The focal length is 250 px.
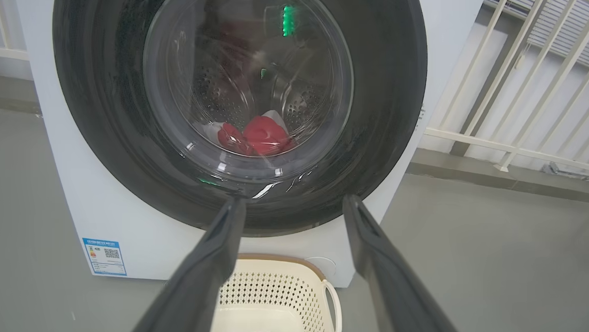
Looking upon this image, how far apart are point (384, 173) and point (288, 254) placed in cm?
27.2

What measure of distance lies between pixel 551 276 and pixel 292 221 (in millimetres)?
993

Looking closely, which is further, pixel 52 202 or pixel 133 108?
pixel 52 202

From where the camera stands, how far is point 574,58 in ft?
3.58

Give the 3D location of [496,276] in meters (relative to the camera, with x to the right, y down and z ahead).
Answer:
(0.641, 0.353, 0.765)

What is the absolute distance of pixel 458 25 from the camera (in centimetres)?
32.8

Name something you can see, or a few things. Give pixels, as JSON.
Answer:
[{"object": "drum", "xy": [207, 95]}]

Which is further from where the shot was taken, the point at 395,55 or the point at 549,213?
the point at 549,213

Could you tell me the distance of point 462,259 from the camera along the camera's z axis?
80.9cm

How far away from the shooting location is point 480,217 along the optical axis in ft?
3.42

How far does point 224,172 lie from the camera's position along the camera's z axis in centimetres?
43.2

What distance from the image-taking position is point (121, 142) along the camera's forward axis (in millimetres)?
349

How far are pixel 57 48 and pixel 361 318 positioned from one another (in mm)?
712

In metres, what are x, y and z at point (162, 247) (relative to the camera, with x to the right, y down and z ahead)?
(-0.259, 0.160, 0.498)

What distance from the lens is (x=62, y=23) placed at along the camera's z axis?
260mm

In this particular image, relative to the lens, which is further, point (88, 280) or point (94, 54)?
point (88, 280)

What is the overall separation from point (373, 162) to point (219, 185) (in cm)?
24.8

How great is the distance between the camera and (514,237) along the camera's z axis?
954 mm
